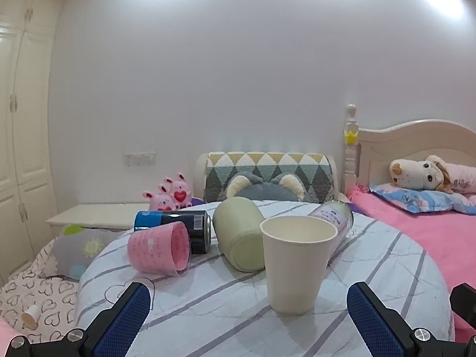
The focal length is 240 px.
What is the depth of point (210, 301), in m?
0.242
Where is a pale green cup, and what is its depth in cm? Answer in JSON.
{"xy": [239, 238], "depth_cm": 28.6}
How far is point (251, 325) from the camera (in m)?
0.209
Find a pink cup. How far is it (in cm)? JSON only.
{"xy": [160, 246], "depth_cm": 26.2}
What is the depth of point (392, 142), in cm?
119.2
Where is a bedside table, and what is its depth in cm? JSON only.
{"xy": [97, 214], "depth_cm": 130.9}
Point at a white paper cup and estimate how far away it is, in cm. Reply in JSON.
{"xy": [296, 263], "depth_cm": 19.7}
